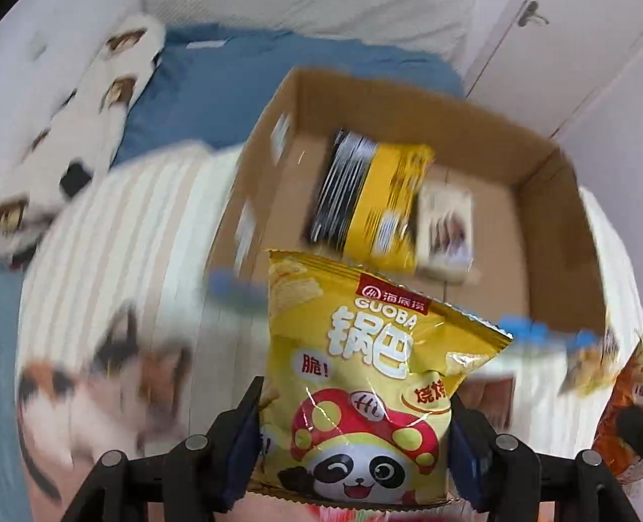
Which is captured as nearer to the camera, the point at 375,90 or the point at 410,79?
the point at 375,90

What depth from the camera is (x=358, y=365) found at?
0.275 ft

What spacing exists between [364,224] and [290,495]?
231 mm

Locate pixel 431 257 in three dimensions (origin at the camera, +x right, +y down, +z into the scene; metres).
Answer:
(0.102, -0.004, 0.274)

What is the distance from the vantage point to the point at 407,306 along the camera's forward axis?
0.091 meters

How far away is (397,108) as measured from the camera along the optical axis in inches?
11.73

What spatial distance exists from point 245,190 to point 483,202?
0.920ft

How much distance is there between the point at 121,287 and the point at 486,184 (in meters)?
0.436

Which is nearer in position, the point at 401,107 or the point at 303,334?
the point at 303,334

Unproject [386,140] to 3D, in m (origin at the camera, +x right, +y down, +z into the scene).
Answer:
(0.074, -0.146, 0.339)

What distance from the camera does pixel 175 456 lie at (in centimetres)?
6.3

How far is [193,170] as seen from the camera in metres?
0.301

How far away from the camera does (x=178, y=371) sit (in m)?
0.232

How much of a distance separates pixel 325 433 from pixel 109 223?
12.42 inches

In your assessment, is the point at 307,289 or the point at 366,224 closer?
the point at 307,289

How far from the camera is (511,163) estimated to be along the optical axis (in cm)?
31.7

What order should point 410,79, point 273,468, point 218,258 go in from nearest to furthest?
1. point 273,468
2. point 218,258
3. point 410,79

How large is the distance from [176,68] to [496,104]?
6.323 ft

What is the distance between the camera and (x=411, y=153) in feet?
1.063

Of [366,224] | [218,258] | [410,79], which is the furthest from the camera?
[410,79]

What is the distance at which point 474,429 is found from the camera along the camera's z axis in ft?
0.231

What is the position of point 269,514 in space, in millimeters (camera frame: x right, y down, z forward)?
(-52, 213, 193)

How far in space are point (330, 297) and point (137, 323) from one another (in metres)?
0.223
